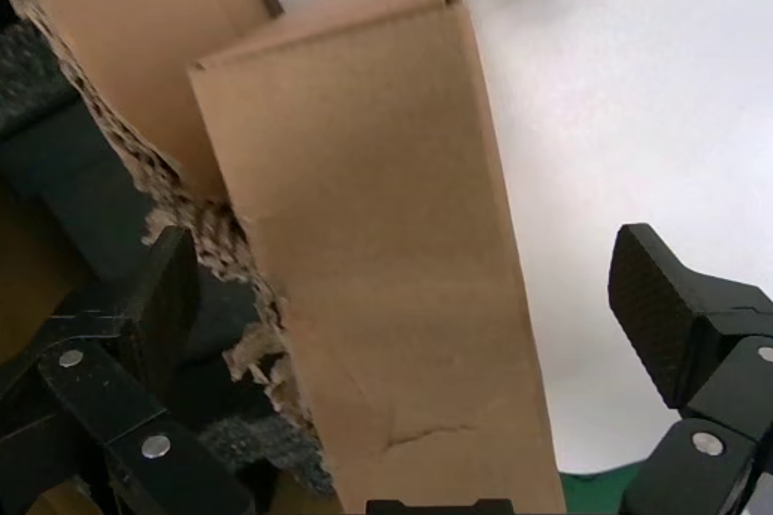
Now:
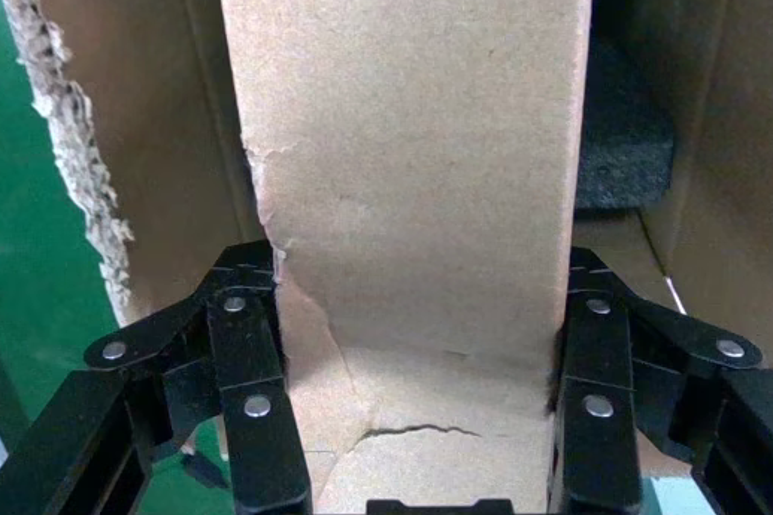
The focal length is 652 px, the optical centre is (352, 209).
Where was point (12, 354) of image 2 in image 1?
out of view
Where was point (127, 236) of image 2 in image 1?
out of view
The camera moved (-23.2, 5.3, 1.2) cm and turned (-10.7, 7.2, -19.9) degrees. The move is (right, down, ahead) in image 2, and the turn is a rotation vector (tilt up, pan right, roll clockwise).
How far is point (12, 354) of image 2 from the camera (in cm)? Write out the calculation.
Match in image 1: out of view, so can't triangulate
Depth by eye ≈ 162.7 cm
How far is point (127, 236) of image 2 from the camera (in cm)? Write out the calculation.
Match in image 1: out of view, so can't triangulate
Depth by eye ≈ 26.7 cm
